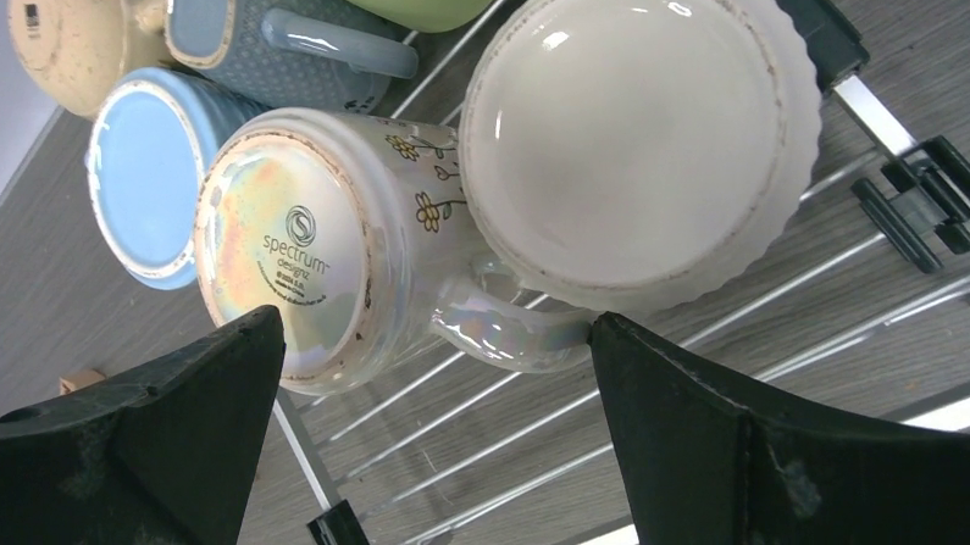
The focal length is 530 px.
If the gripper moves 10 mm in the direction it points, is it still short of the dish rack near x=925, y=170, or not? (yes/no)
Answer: yes
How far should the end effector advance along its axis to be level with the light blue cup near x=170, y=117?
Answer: The light blue cup near x=170, y=117 is 109 mm ahead.
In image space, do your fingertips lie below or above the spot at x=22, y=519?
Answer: In the 2D image, the fingertips are above the spot at x=22, y=519.
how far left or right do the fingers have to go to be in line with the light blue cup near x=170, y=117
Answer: 115 mm left, approximately.
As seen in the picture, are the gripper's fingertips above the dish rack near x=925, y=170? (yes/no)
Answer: No.
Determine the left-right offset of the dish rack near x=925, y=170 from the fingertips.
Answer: Should be 135 mm right.
